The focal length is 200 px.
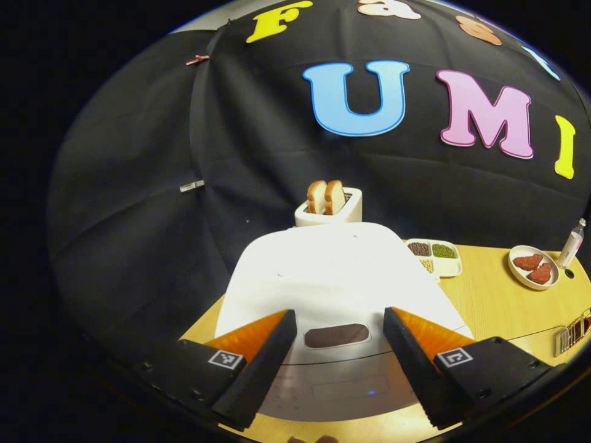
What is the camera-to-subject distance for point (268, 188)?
0.713 m

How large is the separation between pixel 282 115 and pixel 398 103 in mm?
362

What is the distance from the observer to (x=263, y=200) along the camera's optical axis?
0.741 m

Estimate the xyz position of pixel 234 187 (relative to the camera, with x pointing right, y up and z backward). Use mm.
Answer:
(-247, 152, -748)

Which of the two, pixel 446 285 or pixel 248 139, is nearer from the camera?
pixel 446 285

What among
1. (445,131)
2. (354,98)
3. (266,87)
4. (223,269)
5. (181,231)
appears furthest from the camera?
(223,269)

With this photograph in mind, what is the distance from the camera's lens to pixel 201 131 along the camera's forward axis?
25.87 inches

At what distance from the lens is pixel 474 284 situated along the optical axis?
29.9cm

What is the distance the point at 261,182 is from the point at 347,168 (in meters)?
0.318

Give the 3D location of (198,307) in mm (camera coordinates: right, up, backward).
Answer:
(-493, -454, -788)

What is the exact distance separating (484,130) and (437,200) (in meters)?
0.303

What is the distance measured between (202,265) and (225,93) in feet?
2.663

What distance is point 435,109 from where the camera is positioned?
13.99 inches

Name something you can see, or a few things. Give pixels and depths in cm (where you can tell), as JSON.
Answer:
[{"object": "dark oval button", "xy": [336, 335]}, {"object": "white rice cooker", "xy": [333, 271]}, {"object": "toaster", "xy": [353, 210], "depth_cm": 46.3}, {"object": "wire chopstick holder", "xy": [574, 329]}]

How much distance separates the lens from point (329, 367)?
0.116 meters

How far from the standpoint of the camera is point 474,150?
344mm

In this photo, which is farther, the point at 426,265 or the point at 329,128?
the point at 329,128

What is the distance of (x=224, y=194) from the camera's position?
0.770 metres
